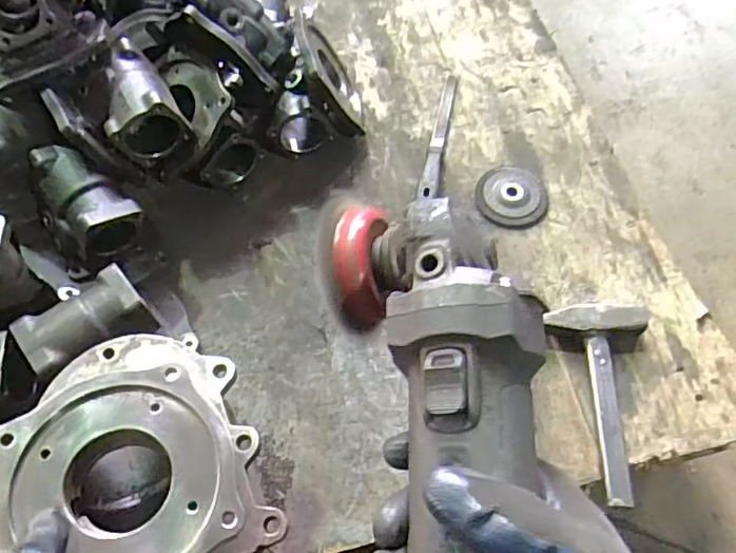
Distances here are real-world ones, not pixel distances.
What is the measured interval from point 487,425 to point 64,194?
0.60m

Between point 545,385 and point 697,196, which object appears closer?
point 545,385

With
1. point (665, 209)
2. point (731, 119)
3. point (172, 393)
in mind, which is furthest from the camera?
point (731, 119)

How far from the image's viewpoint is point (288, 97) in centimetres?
81.4

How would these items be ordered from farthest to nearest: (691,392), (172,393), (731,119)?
(731,119) → (691,392) → (172,393)

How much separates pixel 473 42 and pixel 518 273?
433 mm

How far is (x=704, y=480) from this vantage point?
80.1 cm

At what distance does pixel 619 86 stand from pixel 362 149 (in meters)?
0.59

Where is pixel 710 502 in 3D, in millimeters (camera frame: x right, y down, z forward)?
(448, 296, 793)

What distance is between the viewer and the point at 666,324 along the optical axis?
739 millimetres

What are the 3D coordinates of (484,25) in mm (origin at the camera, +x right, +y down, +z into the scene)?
(194, -417, 1009)

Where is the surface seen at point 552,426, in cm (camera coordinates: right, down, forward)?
(20.6, 16.9, 67.9)

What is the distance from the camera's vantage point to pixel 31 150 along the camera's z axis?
0.68 metres

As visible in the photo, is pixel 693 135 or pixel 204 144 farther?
pixel 693 135

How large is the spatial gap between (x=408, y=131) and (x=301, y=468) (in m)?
0.50

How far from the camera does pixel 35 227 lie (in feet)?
2.41

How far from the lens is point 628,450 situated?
0.65m

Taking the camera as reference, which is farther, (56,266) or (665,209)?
(665,209)

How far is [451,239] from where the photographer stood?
0.949 feet

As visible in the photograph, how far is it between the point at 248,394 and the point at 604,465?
1.309 ft

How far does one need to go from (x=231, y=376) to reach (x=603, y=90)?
0.94m

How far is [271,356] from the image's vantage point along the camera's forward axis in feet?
2.38

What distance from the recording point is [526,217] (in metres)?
0.81
